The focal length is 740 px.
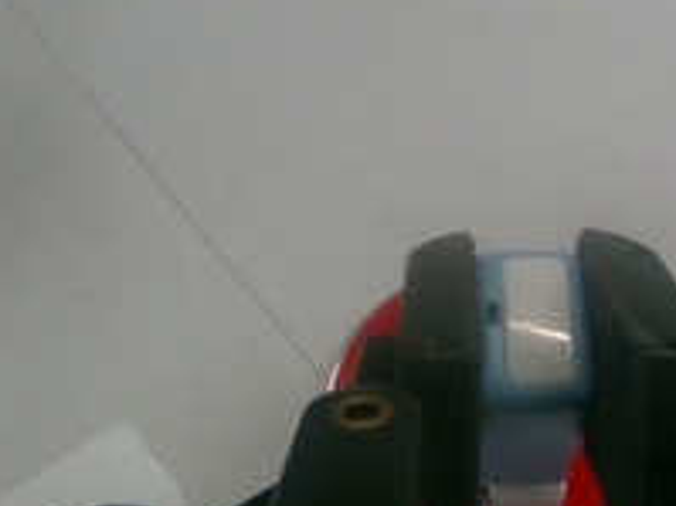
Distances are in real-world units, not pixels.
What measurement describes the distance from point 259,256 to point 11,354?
0.06m

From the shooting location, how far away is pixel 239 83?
0.24 metres

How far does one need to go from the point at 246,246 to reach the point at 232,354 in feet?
0.11

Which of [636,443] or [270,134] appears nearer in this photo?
[636,443]

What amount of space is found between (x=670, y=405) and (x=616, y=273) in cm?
2.1

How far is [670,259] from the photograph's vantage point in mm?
176

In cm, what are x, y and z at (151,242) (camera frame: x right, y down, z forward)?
(-4.7, -0.3, 20.4)

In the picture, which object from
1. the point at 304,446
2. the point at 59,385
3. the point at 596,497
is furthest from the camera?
the point at 59,385

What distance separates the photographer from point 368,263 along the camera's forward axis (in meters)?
0.19

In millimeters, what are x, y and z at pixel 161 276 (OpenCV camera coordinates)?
(-43, 6, 195)

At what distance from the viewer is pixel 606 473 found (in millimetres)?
80

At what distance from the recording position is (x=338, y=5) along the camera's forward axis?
0.27m

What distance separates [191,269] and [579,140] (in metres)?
0.11

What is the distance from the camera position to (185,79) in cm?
24.9

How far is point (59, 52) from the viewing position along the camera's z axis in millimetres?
266

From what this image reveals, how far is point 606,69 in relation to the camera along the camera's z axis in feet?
0.75

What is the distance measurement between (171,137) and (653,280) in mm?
174

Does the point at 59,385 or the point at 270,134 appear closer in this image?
the point at 59,385

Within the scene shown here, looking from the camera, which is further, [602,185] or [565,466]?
[602,185]

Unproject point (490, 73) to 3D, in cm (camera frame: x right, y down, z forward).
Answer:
(5.0, -5.8, 23.4)

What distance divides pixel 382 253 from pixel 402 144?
4.2cm

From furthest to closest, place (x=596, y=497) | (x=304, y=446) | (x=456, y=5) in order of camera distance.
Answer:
(x=456, y=5) > (x=596, y=497) > (x=304, y=446)

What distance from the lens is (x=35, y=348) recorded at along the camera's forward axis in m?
0.19
